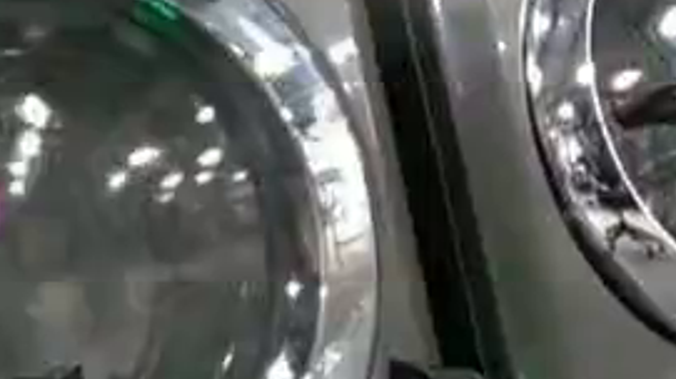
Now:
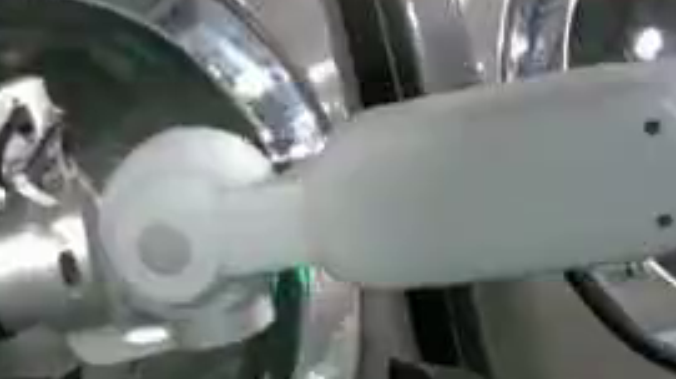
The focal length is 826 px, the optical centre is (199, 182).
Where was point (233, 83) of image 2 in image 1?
[253, 62]
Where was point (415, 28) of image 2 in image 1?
[436, 7]
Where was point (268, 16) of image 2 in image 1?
out of view
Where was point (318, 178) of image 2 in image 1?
moved
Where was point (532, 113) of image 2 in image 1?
moved
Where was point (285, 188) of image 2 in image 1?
moved
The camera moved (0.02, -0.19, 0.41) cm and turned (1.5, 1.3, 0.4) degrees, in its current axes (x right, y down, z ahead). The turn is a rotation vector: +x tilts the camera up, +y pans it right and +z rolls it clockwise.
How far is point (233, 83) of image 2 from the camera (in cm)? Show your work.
Same point in image 1: (253, 62)
Lens distortion: small
Corrected for the turn = (253, 62) rotated by (-1.5, -1.3, -0.4) degrees = (233, 84)
Disparity in y = 84 - 83 = 1 px, too small to triangulate
Depth ≈ 68.0 cm
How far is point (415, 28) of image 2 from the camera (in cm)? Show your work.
Same point in image 1: (436, 7)
Lens distortion: small
Corrected for the turn = (436, 7) rotated by (-1.5, -1.3, -0.4) degrees = (414, 29)
Disparity in x = 414 - 415 = -1 px, too small to triangulate
Depth ≈ 76.8 cm
